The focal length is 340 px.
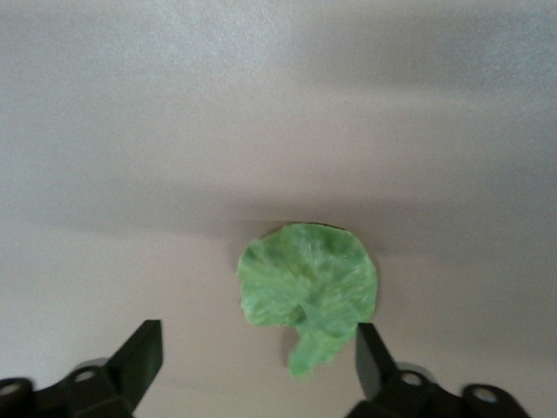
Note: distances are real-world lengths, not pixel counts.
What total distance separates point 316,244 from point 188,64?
0.14 m

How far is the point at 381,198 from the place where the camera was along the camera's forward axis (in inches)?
8.20

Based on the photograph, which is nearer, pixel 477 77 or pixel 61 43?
pixel 477 77

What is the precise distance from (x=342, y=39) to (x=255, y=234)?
13.1cm

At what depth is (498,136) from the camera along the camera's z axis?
18.2 cm

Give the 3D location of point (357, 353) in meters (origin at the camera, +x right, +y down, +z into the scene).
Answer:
(0.034, 0.062, 0.149)

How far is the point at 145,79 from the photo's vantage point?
0.20 metres

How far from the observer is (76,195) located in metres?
0.24

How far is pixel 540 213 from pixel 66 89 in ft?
0.98

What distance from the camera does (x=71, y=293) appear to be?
290 mm

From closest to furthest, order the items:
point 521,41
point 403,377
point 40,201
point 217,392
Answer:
1. point 403,377
2. point 521,41
3. point 40,201
4. point 217,392

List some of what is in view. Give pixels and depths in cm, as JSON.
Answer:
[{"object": "lettuce", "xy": [308, 292], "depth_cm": 24.5}]

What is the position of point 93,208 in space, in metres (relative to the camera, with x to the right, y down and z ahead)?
(-0.138, -0.003, 0.246)

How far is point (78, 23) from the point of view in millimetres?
190

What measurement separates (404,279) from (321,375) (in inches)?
4.70

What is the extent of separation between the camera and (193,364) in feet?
1.00

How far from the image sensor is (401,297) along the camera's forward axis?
0.782 feet

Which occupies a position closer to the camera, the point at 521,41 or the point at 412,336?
the point at 521,41
